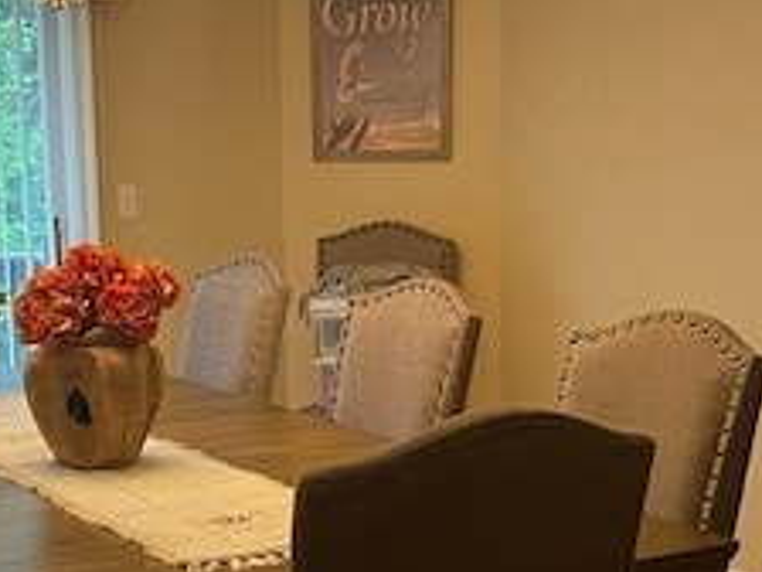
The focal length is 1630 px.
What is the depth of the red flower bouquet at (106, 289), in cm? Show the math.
Endpoints: (15, 297), (180, 294)
Physical size ≈ 29.4 cm
Size in pixels = √((180 − 15)² + (297 − 294)²) = 165 px
Depth = focal length × physical size / size in pixels = 1630 × 29.4 / 165 = 290.4 cm
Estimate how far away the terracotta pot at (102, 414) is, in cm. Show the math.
Endpoints: (23, 393), (163, 393)
Physical size ≈ 25.4 cm
Size in pixels = 163 − 23 = 140 px
Depth = focal length × physical size / size in pixels = 1630 × 25.4 / 140 = 295.7 cm
